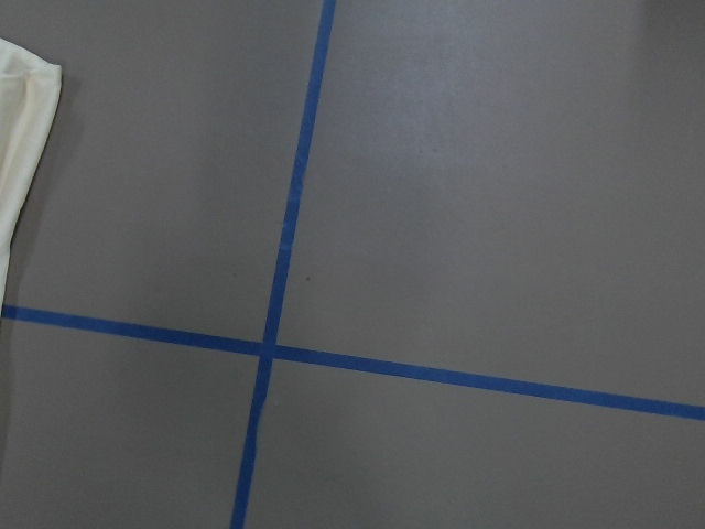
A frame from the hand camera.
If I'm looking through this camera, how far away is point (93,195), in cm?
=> 38.6 centimetres from the camera.
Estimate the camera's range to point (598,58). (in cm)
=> It's roughly 40.5 centimetres from the lens.
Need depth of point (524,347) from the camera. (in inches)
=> The camera is 15.1 inches from point (524,347).
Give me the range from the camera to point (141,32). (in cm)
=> Depth: 39.9 centimetres.
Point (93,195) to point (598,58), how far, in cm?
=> That's roughly 40.9 centimetres.
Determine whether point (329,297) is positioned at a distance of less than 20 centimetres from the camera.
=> no
